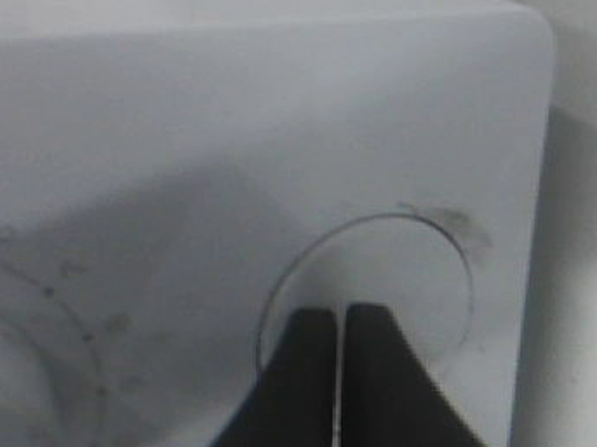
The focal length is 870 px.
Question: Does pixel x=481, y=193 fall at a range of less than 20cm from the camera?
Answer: yes

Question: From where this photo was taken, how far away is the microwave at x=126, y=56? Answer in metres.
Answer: 0.099m

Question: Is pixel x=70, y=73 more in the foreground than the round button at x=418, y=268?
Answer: yes

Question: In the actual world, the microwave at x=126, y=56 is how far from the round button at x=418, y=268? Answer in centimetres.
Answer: 5.3cm

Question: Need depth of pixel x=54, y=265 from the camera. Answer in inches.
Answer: 4.1in

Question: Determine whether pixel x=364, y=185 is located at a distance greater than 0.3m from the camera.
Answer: no

